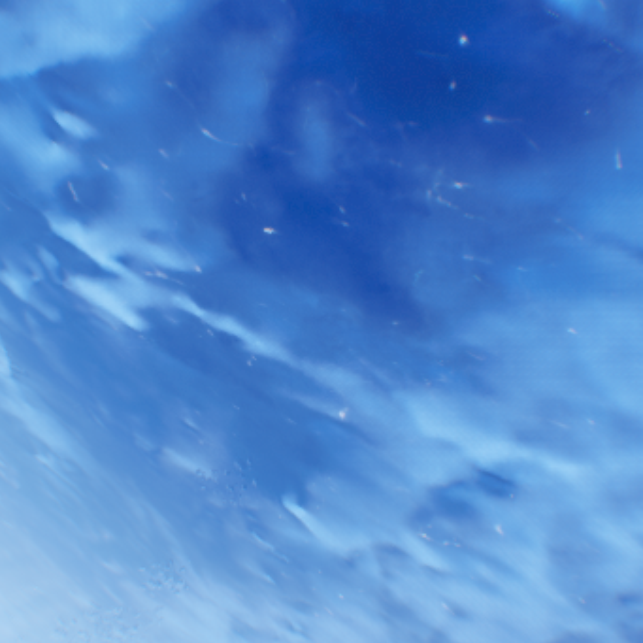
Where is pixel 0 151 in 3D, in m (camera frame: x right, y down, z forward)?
(-6.21, -3.25, 11.28)

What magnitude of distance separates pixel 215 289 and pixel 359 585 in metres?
8.49

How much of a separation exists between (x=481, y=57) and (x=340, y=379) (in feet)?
18.2

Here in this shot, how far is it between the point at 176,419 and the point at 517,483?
776 cm

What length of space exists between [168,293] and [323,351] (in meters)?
3.31

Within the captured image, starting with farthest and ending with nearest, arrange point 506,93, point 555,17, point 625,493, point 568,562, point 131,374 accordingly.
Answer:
point 131,374 > point 568,562 > point 625,493 > point 506,93 > point 555,17

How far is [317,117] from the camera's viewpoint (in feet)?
26.1

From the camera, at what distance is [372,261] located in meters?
8.86

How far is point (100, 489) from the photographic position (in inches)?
749

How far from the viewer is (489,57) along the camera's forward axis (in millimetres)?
6728

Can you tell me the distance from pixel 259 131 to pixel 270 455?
7.20 metres

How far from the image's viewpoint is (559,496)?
9834mm

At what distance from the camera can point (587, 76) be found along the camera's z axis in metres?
6.45

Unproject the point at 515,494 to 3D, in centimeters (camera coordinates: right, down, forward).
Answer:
(317, 292, 1026)

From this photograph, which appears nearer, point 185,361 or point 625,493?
point 625,493

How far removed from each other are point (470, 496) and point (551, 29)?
292 inches

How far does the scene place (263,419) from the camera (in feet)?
40.6

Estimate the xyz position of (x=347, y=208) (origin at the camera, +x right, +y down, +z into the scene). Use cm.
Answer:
(32, -153, 854)

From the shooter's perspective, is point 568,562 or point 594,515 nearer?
point 594,515

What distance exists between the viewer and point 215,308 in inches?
434

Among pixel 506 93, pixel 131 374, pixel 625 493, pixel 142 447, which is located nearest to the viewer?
pixel 506 93

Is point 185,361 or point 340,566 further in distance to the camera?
point 340,566

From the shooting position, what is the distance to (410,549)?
41.4 feet
